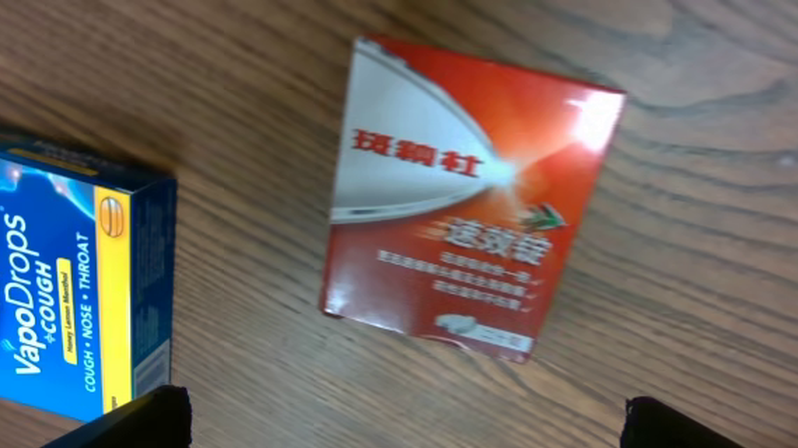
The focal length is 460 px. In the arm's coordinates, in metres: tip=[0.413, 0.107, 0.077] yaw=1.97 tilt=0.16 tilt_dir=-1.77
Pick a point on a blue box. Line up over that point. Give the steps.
Blue box: at (65, 214)
Spot straight below the gripper: (425, 299)
Error right in the picture ≈ -0.124 m
Error up in the picture ≈ 0.022 m
Picture right, in the arm's axes = (cos(yaw), sin(yaw)) = (cos(1.97), sin(1.97)) = (-0.389, 0.921)
Picture up, in the arm's axes = (-sin(yaw), cos(yaw)) = (-0.921, -0.389)
Move = error right * picture right + error up * picture up = -0.124 * (-0.389, 0.921) + 0.022 * (-0.921, -0.389) = (0.028, -0.123) m
Target = tip + move = (0.413, 0.107) + (0.028, -0.123) = (0.441, -0.016) m
Distance to move = sqrt(0.028^2 + (-0.123)^2) = 0.126 m
Lined up already (within 0.02 m)? 0.126 >= 0.02, so no
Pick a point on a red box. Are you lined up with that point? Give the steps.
Red box: at (476, 137)
Spot straight below the gripper: (425, 299)
Error right in the picture ≈ 0.013 m
Error up in the picture ≈ 0.051 m
Picture right, in the arm's axes = (cos(yaw), sin(yaw)) = (cos(1.97), sin(1.97)) = (-0.389, 0.921)
Picture up, in the arm's axes = (-sin(yaw), cos(yaw)) = (-0.921, -0.389)
Move = error right * picture right + error up * picture up = 0.013 * (-0.389, 0.921) + 0.051 * (-0.921, -0.389) = (-0.052, -0.008) m
Target = tip + move = (0.413, 0.107) + (-0.052, -0.008) = (0.361, 0.099) m
Distance to move = sqrt((-0.052)^2 + (-0.008)^2) = 0.053 m
Lined up (within 0.02 m)? 0.053 >= 0.02, so no
